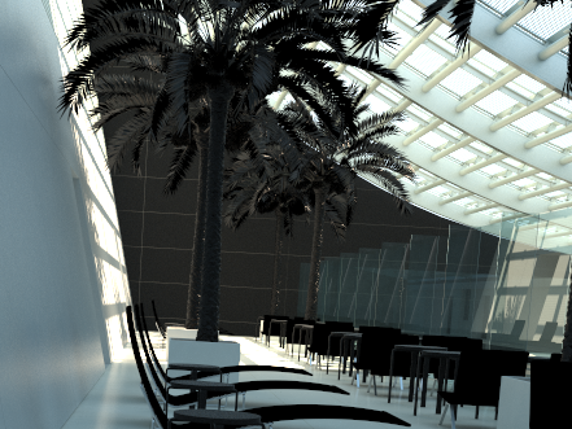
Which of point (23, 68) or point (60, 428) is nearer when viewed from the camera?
point (60, 428)

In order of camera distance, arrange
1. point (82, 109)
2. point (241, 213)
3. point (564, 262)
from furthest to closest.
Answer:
point (241, 213)
point (82, 109)
point (564, 262)

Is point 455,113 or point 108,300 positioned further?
point 455,113

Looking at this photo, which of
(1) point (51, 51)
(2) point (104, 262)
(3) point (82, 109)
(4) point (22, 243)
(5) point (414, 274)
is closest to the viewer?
(4) point (22, 243)

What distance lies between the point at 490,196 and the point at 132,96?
16.4m

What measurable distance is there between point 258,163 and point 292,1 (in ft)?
28.7

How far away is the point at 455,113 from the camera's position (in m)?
29.2

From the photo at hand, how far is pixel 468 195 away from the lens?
37716 mm

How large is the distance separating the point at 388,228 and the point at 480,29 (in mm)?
19056

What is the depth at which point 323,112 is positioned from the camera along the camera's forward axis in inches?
699

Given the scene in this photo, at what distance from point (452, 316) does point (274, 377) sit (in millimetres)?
3050

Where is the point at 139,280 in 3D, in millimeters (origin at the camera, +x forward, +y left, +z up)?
(40633, 5217, -2294)

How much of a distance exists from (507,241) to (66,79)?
6.74m

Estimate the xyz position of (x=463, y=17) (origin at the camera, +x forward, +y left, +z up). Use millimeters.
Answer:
(9884, -1407, 1540)

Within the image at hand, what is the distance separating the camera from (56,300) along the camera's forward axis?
11.7 meters

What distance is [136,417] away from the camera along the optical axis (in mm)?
11208

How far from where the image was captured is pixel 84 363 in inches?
549

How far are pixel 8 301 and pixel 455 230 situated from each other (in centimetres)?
1203

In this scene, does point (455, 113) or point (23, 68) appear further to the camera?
point (455, 113)

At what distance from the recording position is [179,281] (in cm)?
4079

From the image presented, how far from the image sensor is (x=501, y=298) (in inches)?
636

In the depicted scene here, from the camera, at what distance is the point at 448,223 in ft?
138

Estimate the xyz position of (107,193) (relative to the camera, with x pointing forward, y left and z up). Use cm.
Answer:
(3334, 520, 63)
